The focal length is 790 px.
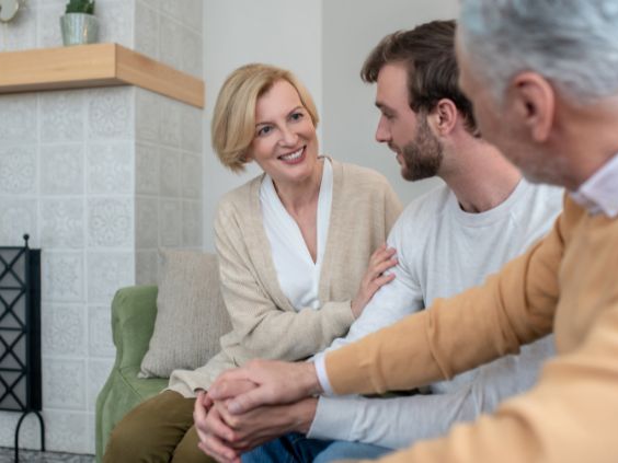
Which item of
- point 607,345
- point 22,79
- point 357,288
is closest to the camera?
point 607,345

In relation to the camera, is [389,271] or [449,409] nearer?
[449,409]

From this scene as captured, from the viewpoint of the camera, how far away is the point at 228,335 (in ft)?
6.92

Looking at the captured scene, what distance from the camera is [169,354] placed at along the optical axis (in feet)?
7.36

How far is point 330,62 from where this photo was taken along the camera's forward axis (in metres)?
3.17

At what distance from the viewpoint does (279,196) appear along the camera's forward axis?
2081 millimetres

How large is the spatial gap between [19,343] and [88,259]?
406mm

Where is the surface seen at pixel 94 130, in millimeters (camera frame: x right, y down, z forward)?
(-791, -372, 2908)

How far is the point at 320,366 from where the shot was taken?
1.16 meters

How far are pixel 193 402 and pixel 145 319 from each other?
56 cm

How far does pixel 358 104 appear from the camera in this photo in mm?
3123

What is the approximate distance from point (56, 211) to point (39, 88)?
1.51 ft

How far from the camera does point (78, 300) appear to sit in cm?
293

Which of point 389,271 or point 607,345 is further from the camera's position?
point 389,271

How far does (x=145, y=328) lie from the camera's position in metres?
2.39

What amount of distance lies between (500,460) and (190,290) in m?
1.81

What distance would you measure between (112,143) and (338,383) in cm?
200

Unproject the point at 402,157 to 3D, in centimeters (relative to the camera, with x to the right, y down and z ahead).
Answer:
(17, -14, 148)

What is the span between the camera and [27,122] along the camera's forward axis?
2.98m

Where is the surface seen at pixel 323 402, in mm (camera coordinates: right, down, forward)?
(23, 269, 1250)

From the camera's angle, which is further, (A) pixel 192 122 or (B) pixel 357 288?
(A) pixel 192 122

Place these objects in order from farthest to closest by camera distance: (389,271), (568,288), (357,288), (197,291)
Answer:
1. (197,291)
2. (357,288)
3. (389,271)
4. (568,288)

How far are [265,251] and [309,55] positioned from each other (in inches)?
56.4
